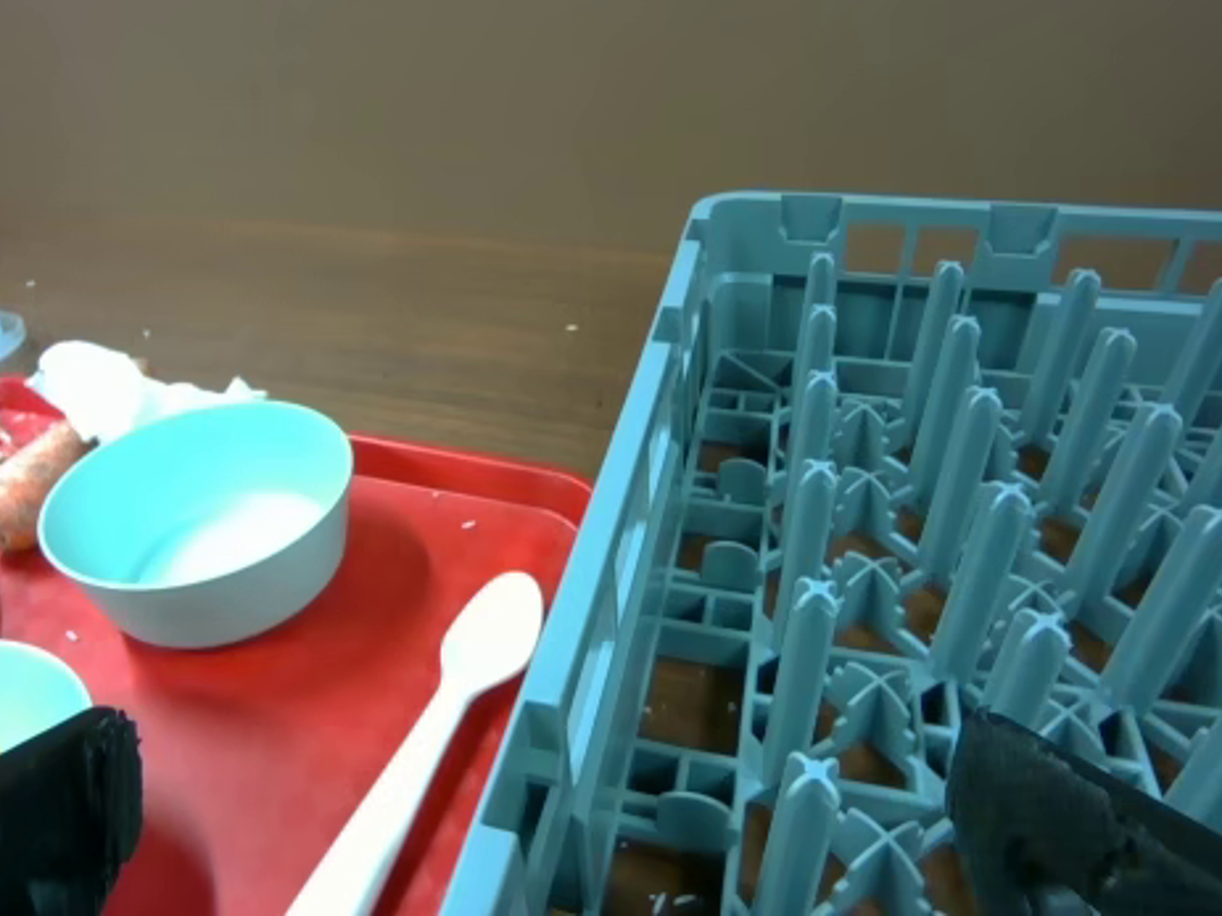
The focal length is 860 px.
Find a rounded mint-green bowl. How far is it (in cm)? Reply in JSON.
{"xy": [191, 529], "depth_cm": 37.9}
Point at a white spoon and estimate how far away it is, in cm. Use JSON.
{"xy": [489, 640], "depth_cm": 30.8}
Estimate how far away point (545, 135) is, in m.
0.602
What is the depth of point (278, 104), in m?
0.656
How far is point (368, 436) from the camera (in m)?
0.411
